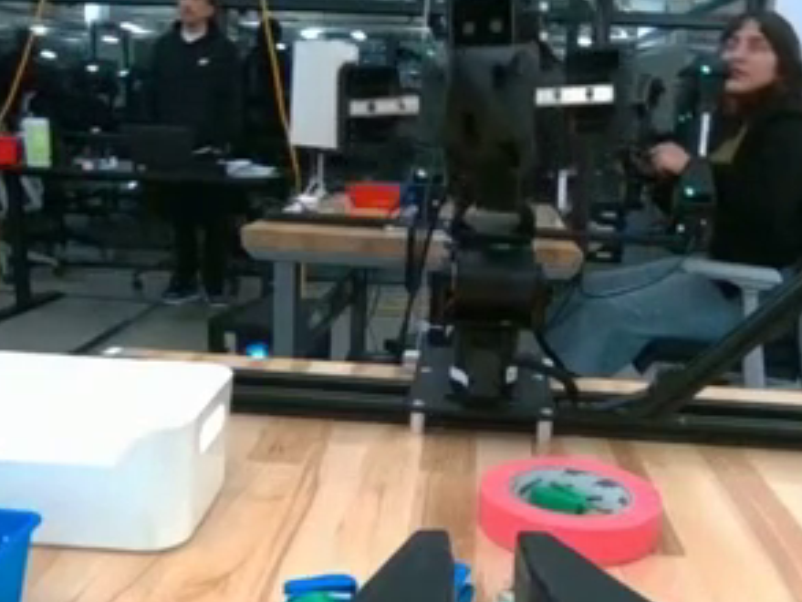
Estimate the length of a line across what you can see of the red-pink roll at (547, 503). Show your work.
True span ≈ 11.4 cm
Edges: (481, 491), (661, 525)
Span in the image = sqrt((661 - 481)^2 + (525 - 491)^2) = 183 px
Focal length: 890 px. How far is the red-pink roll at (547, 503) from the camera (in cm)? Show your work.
Depth = focal length * true span / span in the image = 890 * 11.4 / 183 = 55.4 cm
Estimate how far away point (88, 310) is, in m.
4.417
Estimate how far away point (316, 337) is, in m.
2.495
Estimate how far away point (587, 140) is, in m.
0.570
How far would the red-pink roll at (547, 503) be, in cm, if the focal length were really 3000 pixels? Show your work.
Depth = focal length * true span / span in the image = 3000 * 11.4 / 183 = 186.9 cm
